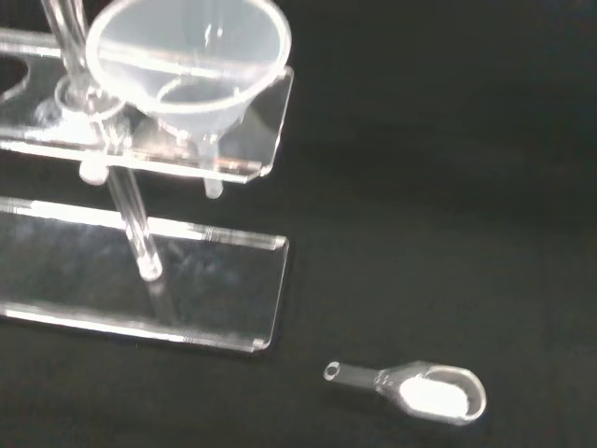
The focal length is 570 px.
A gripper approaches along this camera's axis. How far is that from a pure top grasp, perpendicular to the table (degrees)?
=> 36
